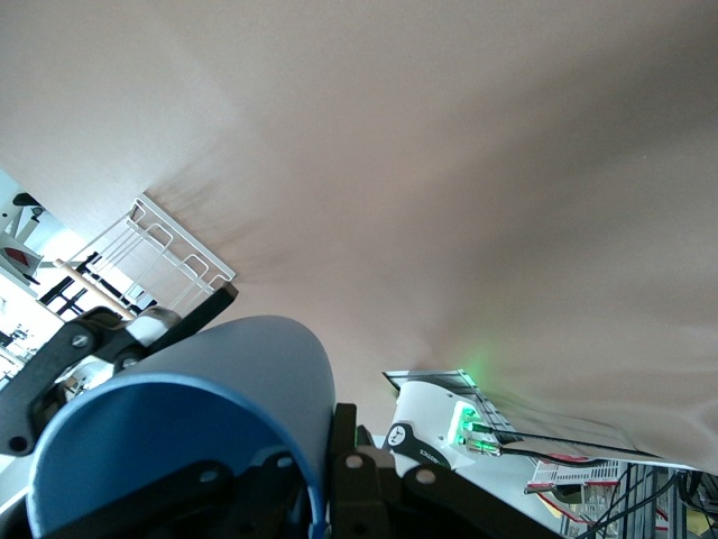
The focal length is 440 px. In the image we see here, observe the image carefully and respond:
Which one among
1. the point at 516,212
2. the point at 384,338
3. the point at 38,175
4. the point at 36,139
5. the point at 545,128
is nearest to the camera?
the point at 545,128

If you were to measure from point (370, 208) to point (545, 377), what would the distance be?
37.0cm

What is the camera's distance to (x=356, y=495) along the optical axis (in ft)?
0.33

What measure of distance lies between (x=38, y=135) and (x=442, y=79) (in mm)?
824

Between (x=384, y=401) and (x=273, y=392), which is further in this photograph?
(x=384, y=401)

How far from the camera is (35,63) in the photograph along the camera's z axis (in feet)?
2.20

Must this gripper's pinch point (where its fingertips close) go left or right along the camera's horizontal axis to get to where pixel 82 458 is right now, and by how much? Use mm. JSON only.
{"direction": "left", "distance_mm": 74}

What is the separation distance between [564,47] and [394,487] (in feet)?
1.17

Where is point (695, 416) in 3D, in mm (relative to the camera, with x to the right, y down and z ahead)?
(436, 189, 563)

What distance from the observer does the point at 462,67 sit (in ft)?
1.27

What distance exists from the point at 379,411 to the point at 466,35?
859mm

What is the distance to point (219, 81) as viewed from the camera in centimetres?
52.7

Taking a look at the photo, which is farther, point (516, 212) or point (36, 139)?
point (36, 139)

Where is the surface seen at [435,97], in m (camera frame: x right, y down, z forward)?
(0.071, -0.167, 0.416)

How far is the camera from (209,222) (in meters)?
0.77

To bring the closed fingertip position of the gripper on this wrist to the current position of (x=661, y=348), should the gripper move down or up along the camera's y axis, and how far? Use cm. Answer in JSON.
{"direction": "down", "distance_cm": 3.2}

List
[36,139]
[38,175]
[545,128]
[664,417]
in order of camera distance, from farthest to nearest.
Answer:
[38,175] → [36,139] → [664,417] → [545,128]

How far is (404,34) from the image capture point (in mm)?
387

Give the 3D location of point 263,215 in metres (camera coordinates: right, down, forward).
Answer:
(-0.155, -0.088, 0.682)

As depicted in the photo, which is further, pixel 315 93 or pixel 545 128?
pixel 315 93

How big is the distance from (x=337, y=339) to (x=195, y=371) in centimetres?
77.1

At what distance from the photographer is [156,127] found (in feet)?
2.12

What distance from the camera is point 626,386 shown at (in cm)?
58.3

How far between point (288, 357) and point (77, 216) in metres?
1.11

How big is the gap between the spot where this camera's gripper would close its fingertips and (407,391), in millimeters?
684

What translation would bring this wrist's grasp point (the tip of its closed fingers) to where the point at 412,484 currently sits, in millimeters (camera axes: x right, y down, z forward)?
(23, -6, -56)

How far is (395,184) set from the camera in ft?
1.70
